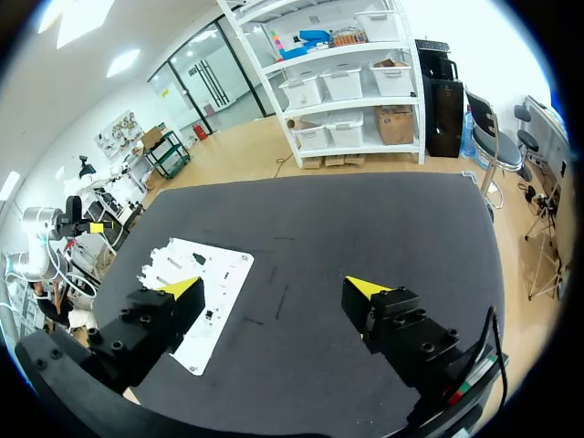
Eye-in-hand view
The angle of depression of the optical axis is 46 deg.
